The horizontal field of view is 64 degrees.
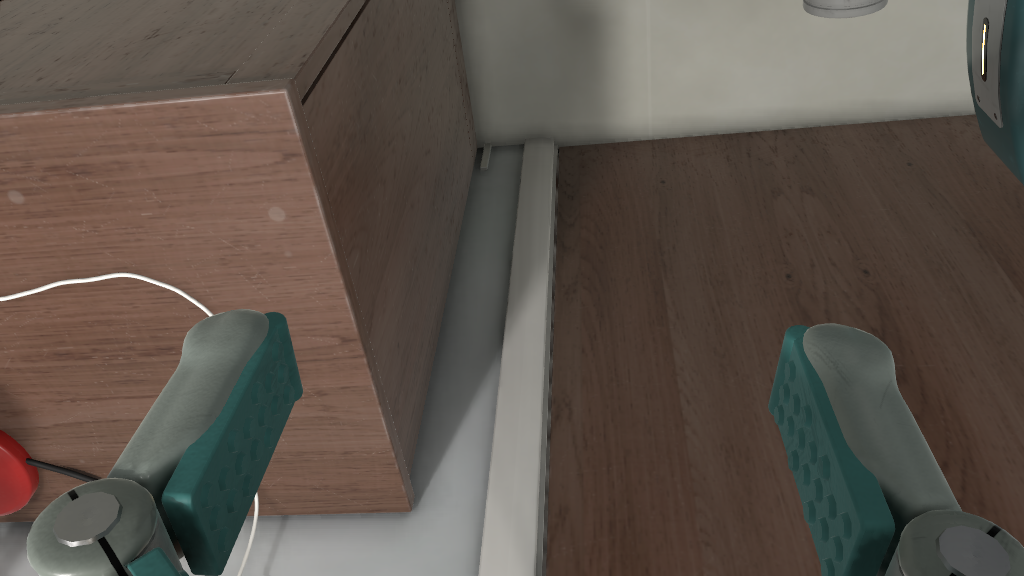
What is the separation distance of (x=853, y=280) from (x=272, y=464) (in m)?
0.737

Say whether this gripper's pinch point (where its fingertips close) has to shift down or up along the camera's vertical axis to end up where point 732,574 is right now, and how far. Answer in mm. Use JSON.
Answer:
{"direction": "down", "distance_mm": 246}

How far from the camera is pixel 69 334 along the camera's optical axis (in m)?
0.697

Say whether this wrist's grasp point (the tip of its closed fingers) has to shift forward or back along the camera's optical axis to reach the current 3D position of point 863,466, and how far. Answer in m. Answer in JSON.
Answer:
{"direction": "back", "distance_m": 0.028}

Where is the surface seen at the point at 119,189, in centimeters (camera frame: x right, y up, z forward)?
(-29.2, 7.3, 60.5)

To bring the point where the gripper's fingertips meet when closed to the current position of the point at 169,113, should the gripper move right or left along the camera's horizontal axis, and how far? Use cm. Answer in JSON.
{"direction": "left", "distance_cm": 24.1}

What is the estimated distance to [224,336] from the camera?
0.110 metres

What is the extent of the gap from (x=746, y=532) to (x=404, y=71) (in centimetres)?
61.1

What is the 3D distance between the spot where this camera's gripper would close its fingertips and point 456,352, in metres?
0.895

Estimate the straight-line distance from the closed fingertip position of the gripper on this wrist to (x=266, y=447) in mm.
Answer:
39

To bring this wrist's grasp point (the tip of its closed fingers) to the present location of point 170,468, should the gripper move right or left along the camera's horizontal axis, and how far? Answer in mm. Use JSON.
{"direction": "left", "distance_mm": 43}

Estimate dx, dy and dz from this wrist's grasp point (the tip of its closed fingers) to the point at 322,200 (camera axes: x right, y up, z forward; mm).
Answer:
(-144, 75, 487)

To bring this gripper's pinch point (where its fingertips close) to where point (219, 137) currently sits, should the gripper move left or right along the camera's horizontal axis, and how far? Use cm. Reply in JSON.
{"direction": "left", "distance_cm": 20.9}

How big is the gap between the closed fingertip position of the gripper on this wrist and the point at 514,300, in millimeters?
944

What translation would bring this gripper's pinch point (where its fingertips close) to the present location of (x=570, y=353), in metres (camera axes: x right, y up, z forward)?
(0.068, -0.070, 0.872)

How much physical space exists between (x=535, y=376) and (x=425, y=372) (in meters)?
0.128

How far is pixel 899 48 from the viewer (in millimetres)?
1305

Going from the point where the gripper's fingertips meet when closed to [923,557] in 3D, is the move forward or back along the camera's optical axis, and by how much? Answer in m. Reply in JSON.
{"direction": "back", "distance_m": 0.038}

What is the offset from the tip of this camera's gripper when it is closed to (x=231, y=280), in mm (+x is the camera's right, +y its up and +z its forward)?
(-227, 16, 531)

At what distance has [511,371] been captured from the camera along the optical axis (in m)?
0.954
